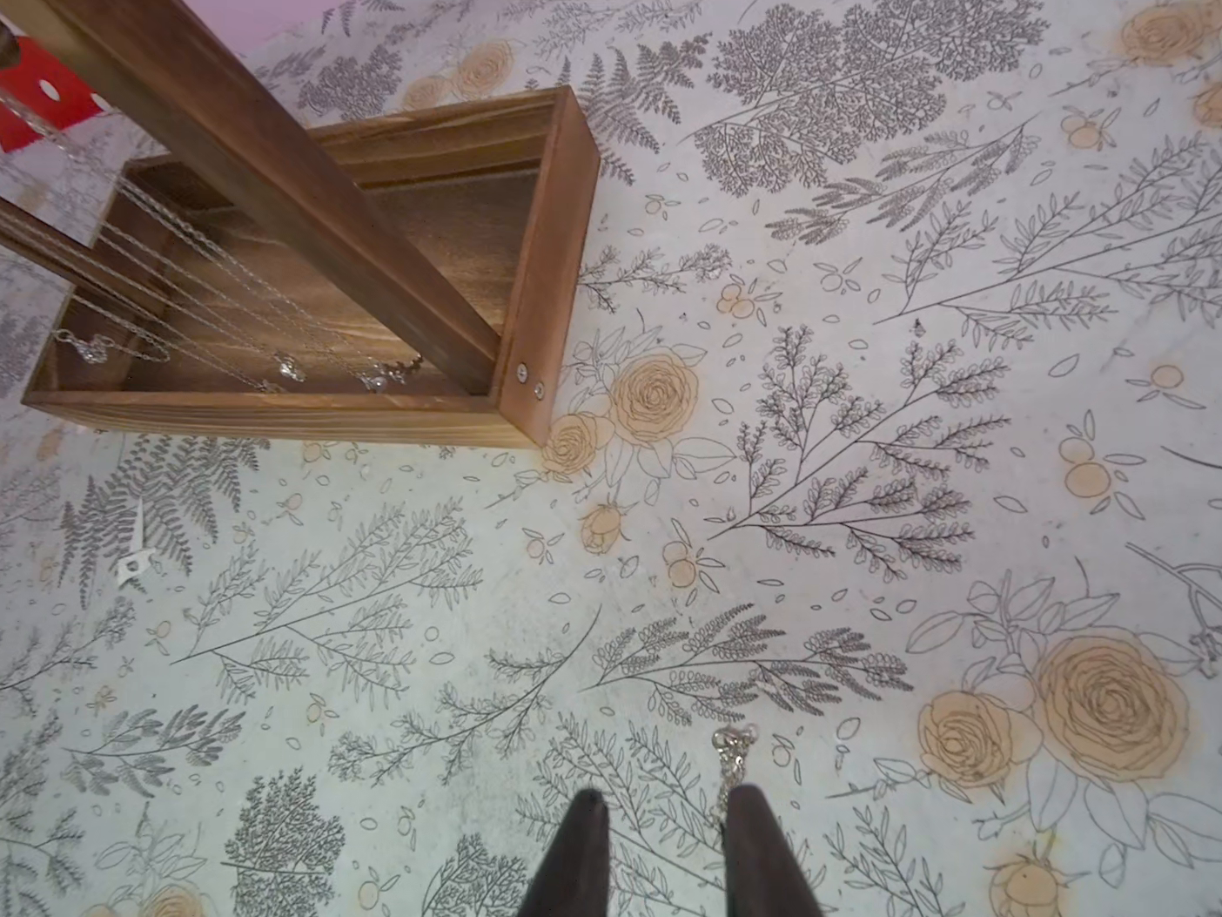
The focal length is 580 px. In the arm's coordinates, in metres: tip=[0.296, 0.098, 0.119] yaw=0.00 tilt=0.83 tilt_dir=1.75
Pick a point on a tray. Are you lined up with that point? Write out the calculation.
Tray: at (551, 251)
Going straight down, the gripper lands at: (725, 766)
Gap right in the picture ~ -0.066 m
Gap up in the picture ~ 0.189 m
Picture right, in the arm's axes = (cos(yaw), sin(yaw)) = (cos(0.00), sin(0.00)) = (1.000, 0.000)
Picture up, in the arm's axes = (-sin(yaw), cos(yaw)) = (0.000, 1.000)
Move = gap right * picture right + gap up * picture up = -0.066 * (1.000, 0.000) + 0.189 * (0.000, 1.000) = (-0.066, 0.189) m
New position = tip + move = (0.296, 0.098) + (-0.066, 0.189) = (0.230, 0.287) m
Length of the move = sqrt((-0.066)**2 + 0.189**2) = 0.200 m
Lined up (within 0.02 m)? 0.200 >= 0.02, so no
